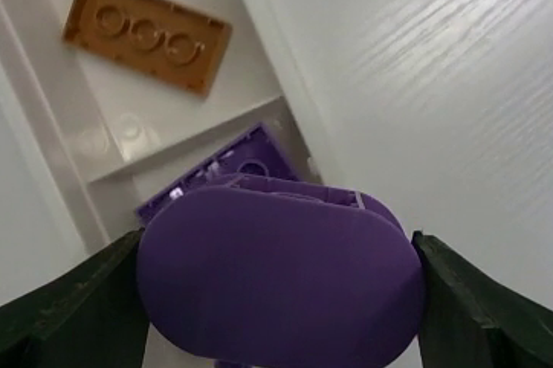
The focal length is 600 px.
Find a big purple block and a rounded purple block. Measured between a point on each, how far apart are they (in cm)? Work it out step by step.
Big purple block: at (254, 153), depth ~ 23.7 cm
Rounded purple block: at (268, 277), depth ~ 12.6 cm
Gap in the image plane ~ 3.2 cm
Depth gap = 23.7 - 12.6 = 11.1 cm
Total distance = sqrt(gap in the image plane**2 + depth gap**2) = sqrt(3.2**2 + 11.1**2) = 11.6 cm
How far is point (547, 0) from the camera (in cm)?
24.3
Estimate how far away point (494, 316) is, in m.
0.089
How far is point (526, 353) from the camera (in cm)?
7.2
